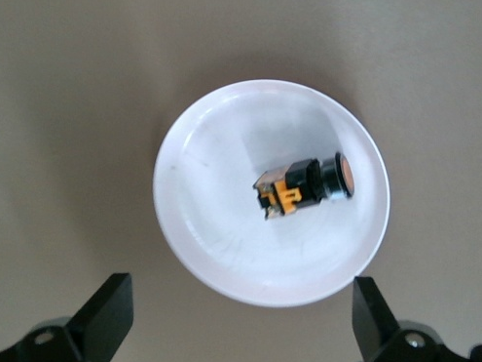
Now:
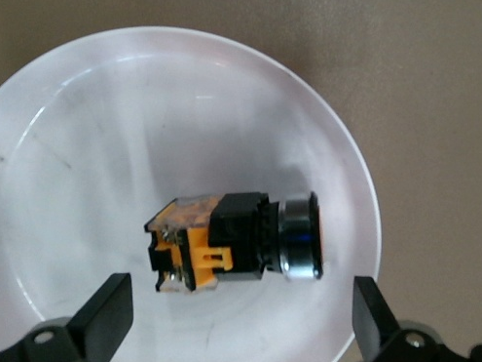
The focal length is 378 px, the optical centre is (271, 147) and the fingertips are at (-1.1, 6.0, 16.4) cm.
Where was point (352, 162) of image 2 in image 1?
[360, 130]
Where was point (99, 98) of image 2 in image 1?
[215, 124]
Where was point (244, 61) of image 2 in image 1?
[287, 88]
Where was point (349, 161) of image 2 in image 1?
[358, 130]
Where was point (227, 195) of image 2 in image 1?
[293, 163]
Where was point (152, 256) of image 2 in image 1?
[259, 201]
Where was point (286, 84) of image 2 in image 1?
[313, 96]
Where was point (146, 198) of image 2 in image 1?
[250, 173]
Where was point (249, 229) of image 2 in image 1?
[305, 177]
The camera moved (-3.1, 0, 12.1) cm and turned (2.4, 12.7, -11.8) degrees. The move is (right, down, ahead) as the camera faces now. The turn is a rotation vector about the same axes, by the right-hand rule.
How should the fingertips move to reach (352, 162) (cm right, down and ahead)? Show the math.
Same point in image 1: (360, 130)
Lens distortion: small
Without the rotation = (360, 130) rotated by (-2.4, -12.7, 11.8) degrees = (275, 156)
Parallax in x = 275 - 352 = -77 px
Pixels from centre = 275 - 271 = 4 px
Depth = (focal length · move right - pixels from centre · move ahead) / parallax = (378 · (-3.1) - 4 · 12.1) / (-77) = (-1171.8 - 48.4) / (-77) = -1220.2 / (-77) = 15.8 cm
Right of the camera = (x - centre x) · depth / focal length = (352 - 271) · 15.8 / 378 = 3.4 cm
Down from the camera = (y - centre y) · depth / focal length = (162 - 147) · 15.8 / 378 = 0.6 cm
Offset = (right, down, depth) - fingertips = (3.4, 0.6, 15.8) - (-1.1, 6.0, 16.4) = (4.5, -5.4, -0.6) cm
Between the fingers? no
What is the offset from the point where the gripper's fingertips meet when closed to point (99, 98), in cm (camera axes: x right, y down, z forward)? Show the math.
Same point in image 1: (215, 124)
Lens distortion: small
Without the rotation = (215, 124) rotated by (-2.4, -12.7, 11.8) degrees = (131, 118)
Parallax in x = 131 - 99 = 32 px
Pixels from centre = 131 - 271 = -140 px
Depth = (focal length · move right - pixels from centre · move ahead) / parallax = (378 · (-3.1) - (-140) · 12.1) / 32 = (-1171.8 - (-1694)) / 32 = 522.2 / 32 = 16.3 cm
Right of the camera = (x - centre x) · depth / focal length = (99 - 271) · 16.3 / 378 = -7.4 cm
Down from the camera = (y - centre y) · depth / focal length = (98 - 147) · 16.3 / 378 = -2.1 cm
Offset = (right, down, depth) - fingertips = (-7.4, -2.1, 16.3) - (-1.1, 6.0, 16.4) = (-6.3, -8.1, -0.1) cm
Between the fingers? no
